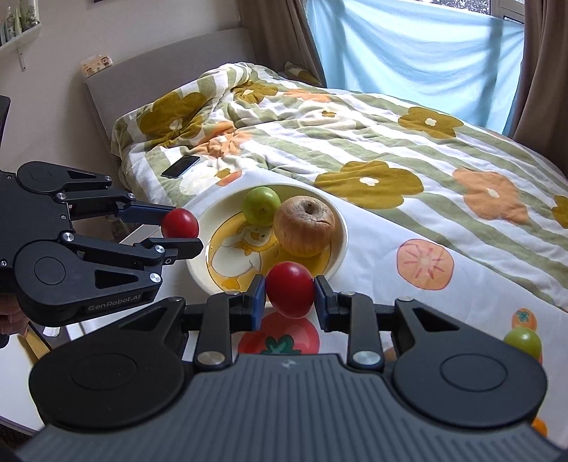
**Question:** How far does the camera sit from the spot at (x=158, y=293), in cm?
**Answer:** Its depth is about 30.3 cm.

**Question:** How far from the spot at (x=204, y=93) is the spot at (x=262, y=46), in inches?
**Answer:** About 34.7 in.

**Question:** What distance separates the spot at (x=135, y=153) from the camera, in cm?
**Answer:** Approximately 89.9 cm.

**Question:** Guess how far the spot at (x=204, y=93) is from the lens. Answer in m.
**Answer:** It's roughly 0.944 m from the lens.

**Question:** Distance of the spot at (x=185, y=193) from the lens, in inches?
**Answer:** I'd say 29.3 in.

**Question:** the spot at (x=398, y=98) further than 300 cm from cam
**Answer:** Nope

